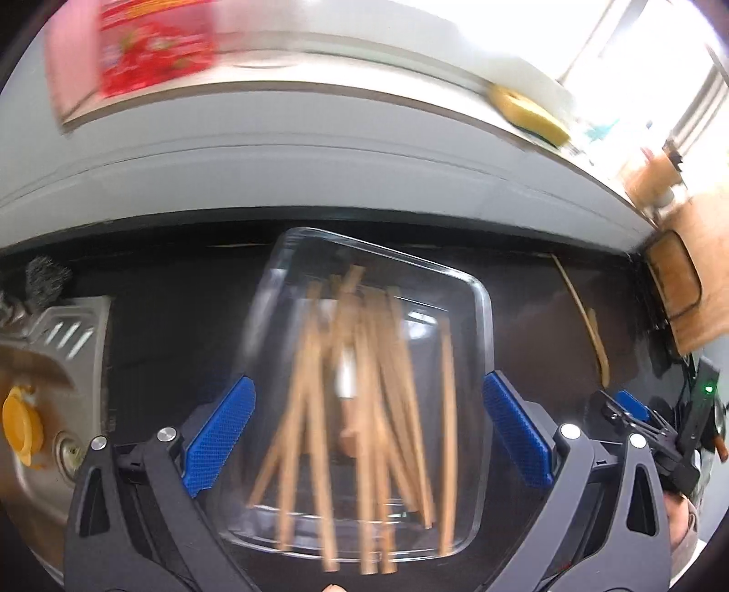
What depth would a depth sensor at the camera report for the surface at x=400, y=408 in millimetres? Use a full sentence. Relative to the camera, the surface at x=400, y=408 sits at a depth of 234 mm.
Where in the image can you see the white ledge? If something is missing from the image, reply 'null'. x=319, y=159
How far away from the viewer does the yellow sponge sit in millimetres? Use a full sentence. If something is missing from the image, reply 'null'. Relative to the camera, the yellow sponge sits at a depth of 204 mm.
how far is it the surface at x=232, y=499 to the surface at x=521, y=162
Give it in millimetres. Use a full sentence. The vector from the surface at x=232, y=499 to the surface at x=521, y=162 has a length of 417 mm.
